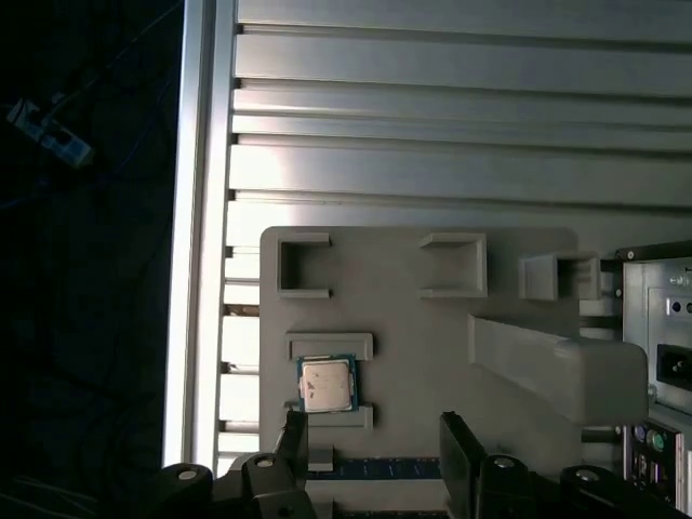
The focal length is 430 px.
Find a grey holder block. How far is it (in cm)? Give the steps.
Position in the image: (301, 345)
Edges: (287, 347), (372, 347)
Size in pixels = 372 - 287 = 85 px
Physical size ≈ 5.5 cm
Depth = focal length · physical size / size in pixels = 430 · 5.5 / 85 = 27.8 cm
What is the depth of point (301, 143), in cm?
30.0
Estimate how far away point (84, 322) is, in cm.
110.0
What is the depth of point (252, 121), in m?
0.299
